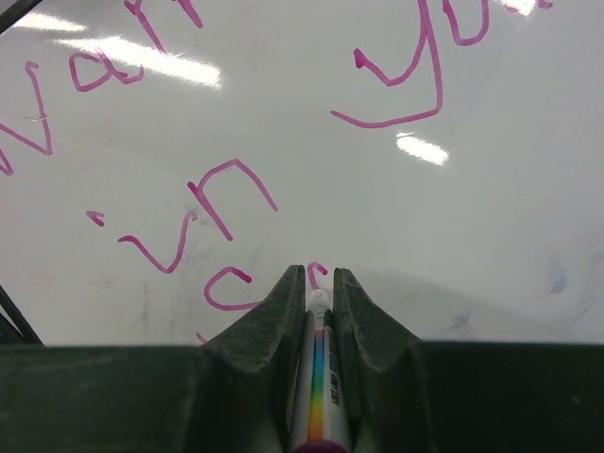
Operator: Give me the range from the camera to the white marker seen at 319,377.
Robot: 8.4 cm from the camera.
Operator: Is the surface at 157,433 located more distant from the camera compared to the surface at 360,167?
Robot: No.
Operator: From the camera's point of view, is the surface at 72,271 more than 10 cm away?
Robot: Yes.
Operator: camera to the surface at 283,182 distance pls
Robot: Close to 18.0 cm.
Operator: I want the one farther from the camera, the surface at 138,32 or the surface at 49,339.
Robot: Farther: the surface at 49,339
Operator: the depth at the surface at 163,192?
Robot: 18.8 cm.
